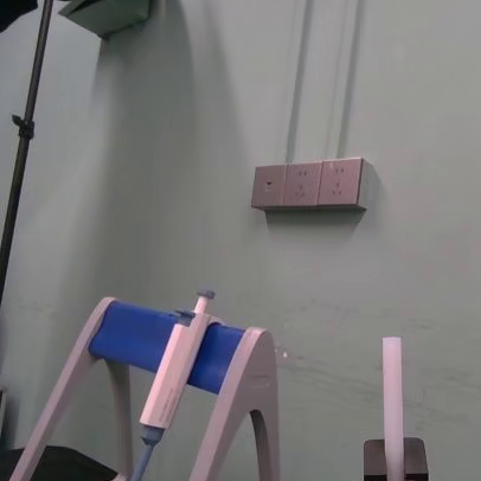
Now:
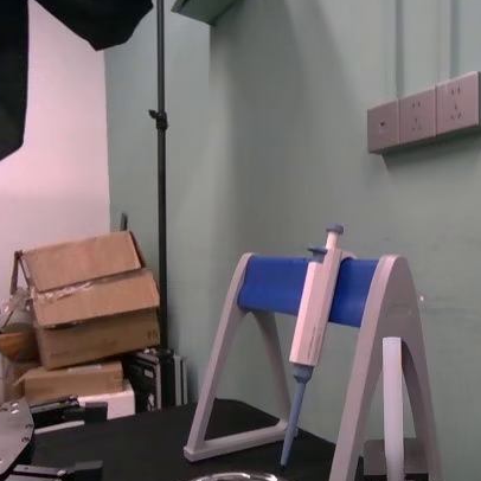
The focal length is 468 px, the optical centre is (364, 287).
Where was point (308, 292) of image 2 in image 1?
[170, 353]
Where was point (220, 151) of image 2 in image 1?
[92, 169]
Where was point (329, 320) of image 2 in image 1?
[188, 383]
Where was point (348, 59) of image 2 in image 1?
[244, 114]
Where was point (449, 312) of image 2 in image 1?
[309, 371]
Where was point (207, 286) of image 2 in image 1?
[51, 310]
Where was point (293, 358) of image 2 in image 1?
[144, 419]
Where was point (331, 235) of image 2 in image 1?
[201, 299]
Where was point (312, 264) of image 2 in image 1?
[178, 326]
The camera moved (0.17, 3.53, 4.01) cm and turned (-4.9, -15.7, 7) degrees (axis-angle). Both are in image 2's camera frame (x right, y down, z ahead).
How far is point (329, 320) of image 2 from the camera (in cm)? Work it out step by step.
In image 1: (188, 383)
Lens distortion: small
Without the rotation = (188, 383) rotated by (4.9, 15.7, -7) degrees = (335, 349)
Shift in y = 349 - 320 = 29 px
Pixels from centre = 349 - 287 = 62 px
Depth = (focal length * move down - pixels from centre * move ahead) / shift = (468 * 3.53 - 62 * 4.01) / 29 = (1652.04 - 248.62) / 29 = 1403.42 / 29 = 48.4 cm
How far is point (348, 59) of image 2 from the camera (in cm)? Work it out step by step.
In image 1: (244, 114)
Lens distortion: small
Without the rotation = (244, 114) rotated by (4.9, 15.7, -7) degrees = (350, 83)
Shift in y = 83 - 59 = 24 px
Pixels from centre = 83 - 287 = -204 px
Depth = (focal length * move down - pixels from centre * move ahead) / shift = (468 * 3.53 - (-204) * 4.01) / 24 = (1652.04 - (-818.04)) / 24 = 2470.08 / 24 = 102.9 cm
